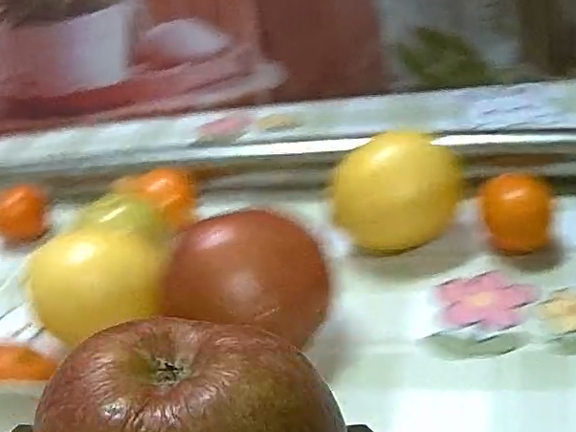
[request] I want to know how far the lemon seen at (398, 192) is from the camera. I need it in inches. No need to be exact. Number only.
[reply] 12
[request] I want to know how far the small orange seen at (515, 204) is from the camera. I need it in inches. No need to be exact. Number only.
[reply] 11
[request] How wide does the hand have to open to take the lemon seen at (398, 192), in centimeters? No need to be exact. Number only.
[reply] 6
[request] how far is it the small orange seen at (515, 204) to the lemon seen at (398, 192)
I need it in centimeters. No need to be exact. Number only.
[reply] 5
